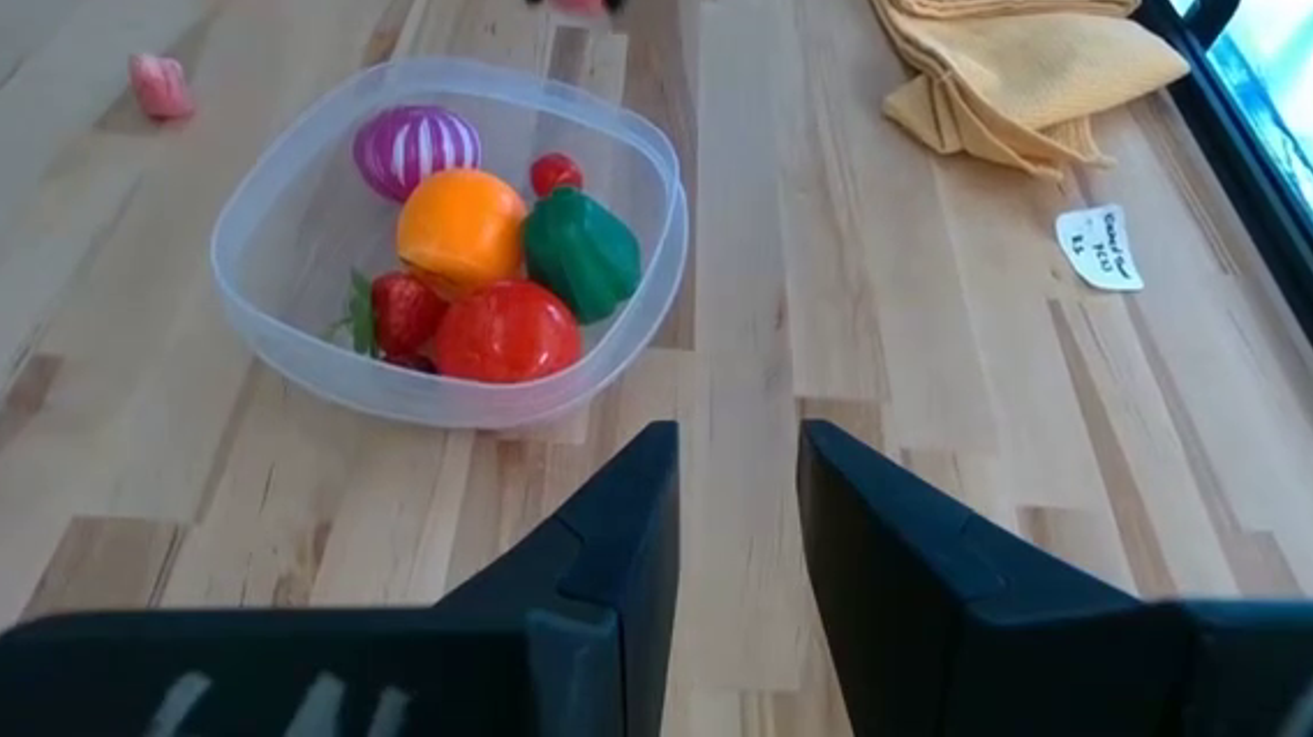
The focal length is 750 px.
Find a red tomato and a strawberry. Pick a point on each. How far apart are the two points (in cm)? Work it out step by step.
Red tomato: at (502, 331), depth ≈ 27.6 cm
Strawberry: at (401, 313), depth ≈ 29.2 cm
Gap across the image ≈ 4.4 cm
Depth gap = 29.2 - 27.6 = 1.6 cm
Straight-line distance = √(gap across the image² + depth gap²) = √(4.4² + 1.6²) = 4.7 cm
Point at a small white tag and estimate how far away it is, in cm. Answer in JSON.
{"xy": [1106, 246], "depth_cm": 40.3}
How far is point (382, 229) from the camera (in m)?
0.346
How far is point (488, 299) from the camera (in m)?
0.281
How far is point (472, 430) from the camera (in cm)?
29.8
